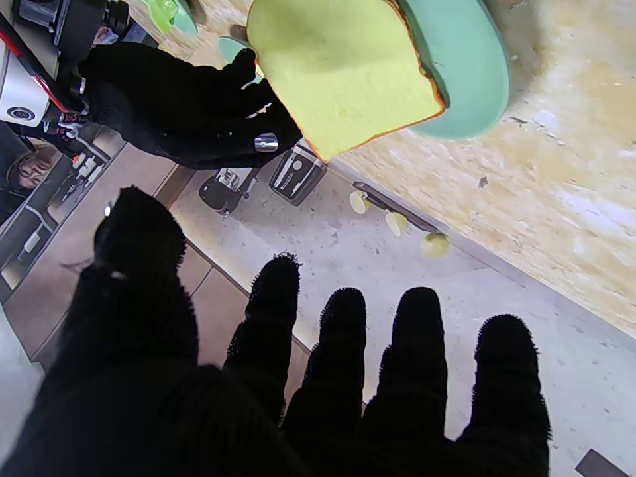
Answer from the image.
[request] Compared with the point at (519, 158), is the point at (594, 130) farther from the camera? (Y/N)
[reply] N
[request] Of the point at (202, 265) and the point at (623, 95), which one is farther from the camera?
[reply] point at (202, 265)
[request] Quick one: depth of the point at (111, 134), in mm?
[reply] 898
[request] How far off is the point at (346, 35) from whoever took this picture, in mm?
[reply] 219
[request] I want to know how far the point at (270, 40) is from the camera. Give it in mm.
[reply] 240
[request] Q: distance between the point at (270, 40) and the point at (202, 265), in mm?
[reply] 590
